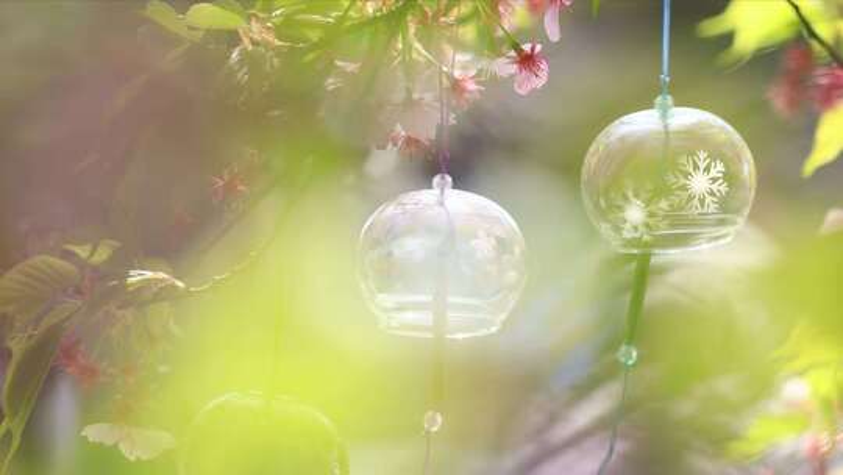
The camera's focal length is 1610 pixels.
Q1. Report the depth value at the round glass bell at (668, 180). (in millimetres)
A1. The camera is 734 mm from the round glass bell at (668, 180).

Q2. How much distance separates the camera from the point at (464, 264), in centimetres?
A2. It's 73.9 cm away.

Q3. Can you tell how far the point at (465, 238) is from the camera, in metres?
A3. It's roughly 0.738 m from the lens.

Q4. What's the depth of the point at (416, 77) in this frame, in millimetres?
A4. The camera is 681 mm from the point at (416, 77).

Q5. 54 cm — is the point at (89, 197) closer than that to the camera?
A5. no

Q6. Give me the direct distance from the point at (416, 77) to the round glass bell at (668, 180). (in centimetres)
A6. Close to 13.3 cm.

